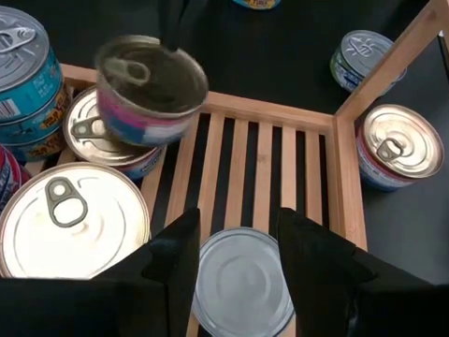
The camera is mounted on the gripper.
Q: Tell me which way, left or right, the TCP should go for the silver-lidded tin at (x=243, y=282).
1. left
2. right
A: 2
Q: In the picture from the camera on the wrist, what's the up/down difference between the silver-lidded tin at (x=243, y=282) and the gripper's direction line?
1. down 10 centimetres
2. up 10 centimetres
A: 1
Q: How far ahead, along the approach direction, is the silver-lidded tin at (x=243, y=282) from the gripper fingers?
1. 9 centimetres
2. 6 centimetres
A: 1
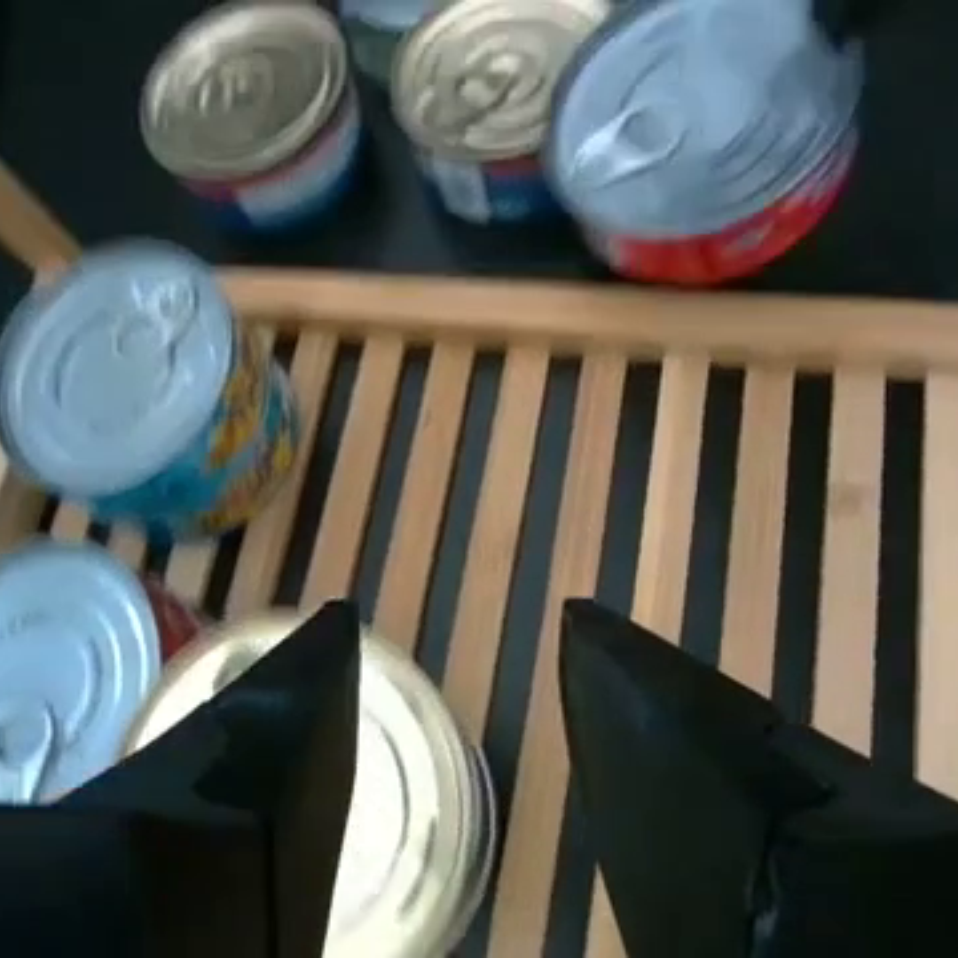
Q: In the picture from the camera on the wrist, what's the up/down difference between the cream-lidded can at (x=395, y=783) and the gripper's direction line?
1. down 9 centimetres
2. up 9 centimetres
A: 1
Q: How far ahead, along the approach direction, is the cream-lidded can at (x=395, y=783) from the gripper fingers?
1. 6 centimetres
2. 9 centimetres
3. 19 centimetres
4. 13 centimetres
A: 2
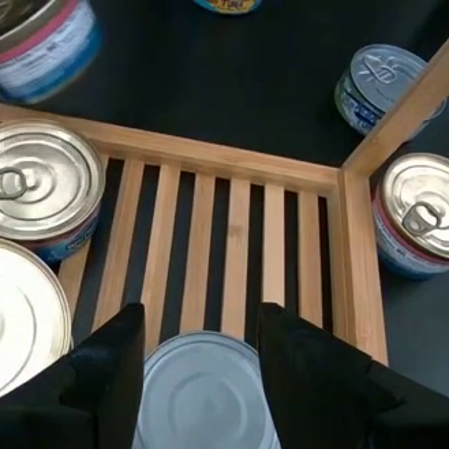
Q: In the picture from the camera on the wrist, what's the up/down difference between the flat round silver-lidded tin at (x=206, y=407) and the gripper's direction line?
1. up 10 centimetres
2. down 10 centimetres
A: 2
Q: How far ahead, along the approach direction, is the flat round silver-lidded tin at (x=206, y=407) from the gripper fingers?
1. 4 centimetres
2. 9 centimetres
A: 2
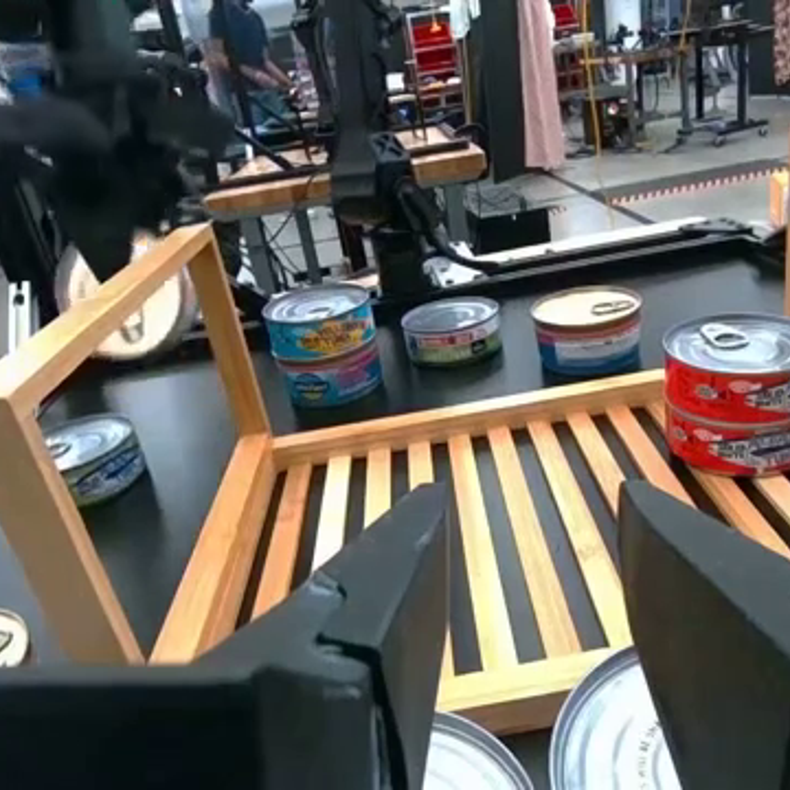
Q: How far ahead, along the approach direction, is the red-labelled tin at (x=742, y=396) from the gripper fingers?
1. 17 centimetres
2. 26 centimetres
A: 2
